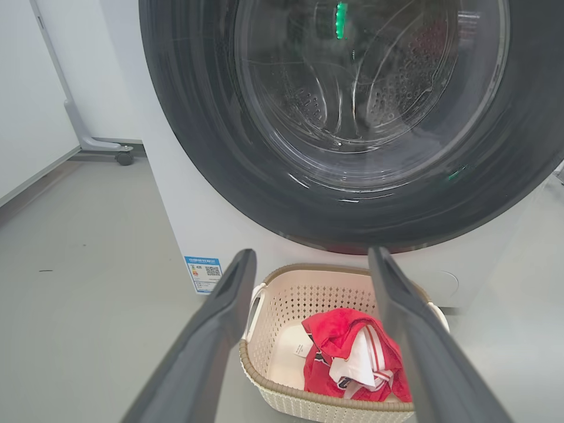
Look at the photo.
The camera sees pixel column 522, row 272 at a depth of 0.718 m.
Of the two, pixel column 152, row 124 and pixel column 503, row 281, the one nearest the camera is pixel column 152, row 124.
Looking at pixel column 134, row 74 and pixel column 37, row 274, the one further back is pixel column 37, row 274.
